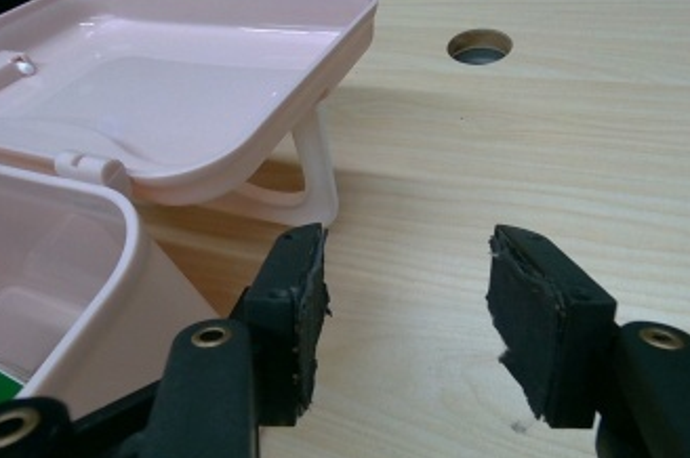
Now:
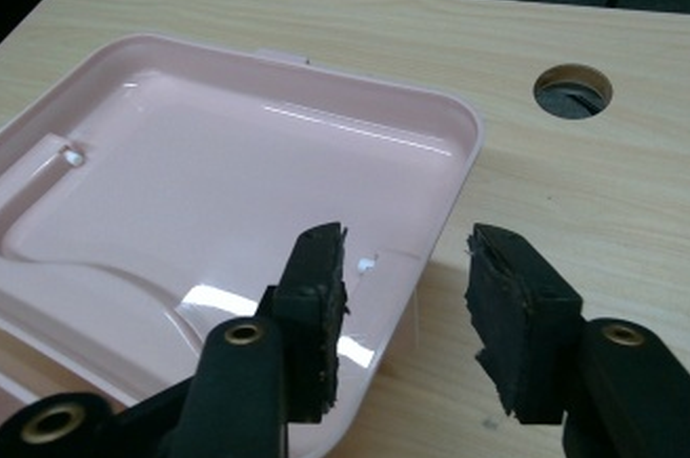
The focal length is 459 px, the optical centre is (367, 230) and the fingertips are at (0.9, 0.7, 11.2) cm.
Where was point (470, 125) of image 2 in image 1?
[366, 1]
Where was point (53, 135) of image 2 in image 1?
[7, 51]
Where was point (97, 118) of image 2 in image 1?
[52, 44]
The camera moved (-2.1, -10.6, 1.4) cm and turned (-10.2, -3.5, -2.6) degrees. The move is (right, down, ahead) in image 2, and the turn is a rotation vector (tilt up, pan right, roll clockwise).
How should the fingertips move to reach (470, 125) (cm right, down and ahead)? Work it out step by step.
Match in image 1: (366, 1)
Lens distortion: small
Corrected for the turn = (366, 1) rotated by (10.2, 3.5, 2.6) degrees = (409, -112)
Parallax in y = -112 - 125 = -237 px
Pixels from centre = -112 - 230 = -342 px
Depth = (focal length * move down - pixels from centre * move ahead) / parallax = (459 * (-10.6) - (-342) * 1.4) / (-237) = (-4865.4 - (-478.8)) / (-237) = -4386.6 / (-237) = 18.5 cm
Right of the camera = (x - centre x) * depth / focal length = (470 - 367) * 18.5 / 459 = 4.2 cm
Down from the camera = (y - centre y) * depth / focal length = (125 - 230) * 18.5 / 459 = -4.2 cm
Offset = (right, down, depth) - fingertips = (4.2, -4.2, 18.5) - (0.9, 0.7, 11.2) = (3.3, -4.9, 7.3) cm
Would the fingertips close on that exact spot? no
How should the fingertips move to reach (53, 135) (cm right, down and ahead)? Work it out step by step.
Match in image 1: (7, 51)
Lens distortion: small
Corrected for the turn = (7, 51) rotated by (10.2, 3.5, 2.6) degrees = (30, -57)
Parallax in y = -57 - 135 = -192 px
Pixels from centre = -57 - 230 = -287 px
Depth = (focal length * move down - pixels from centre * move ahead) / parallax = (459 * (-10.6) - (-287) * 1.4) / (-192) = (-4865.4 - (-401.8)) / (-192) = -4463.6 / (-192) = 23.2 cm
Right of the camera ≈ -16.0 cm
Down from the camera ≈ -4.9 cm
Offset = (right, down, depth) - fingertips = (-16.0, -4.9, 23.2) - (0.9, 0.7, 11.2) = (-16.9, -5.6, 12.0) cm
Would the fingertips close on that exact spot? no
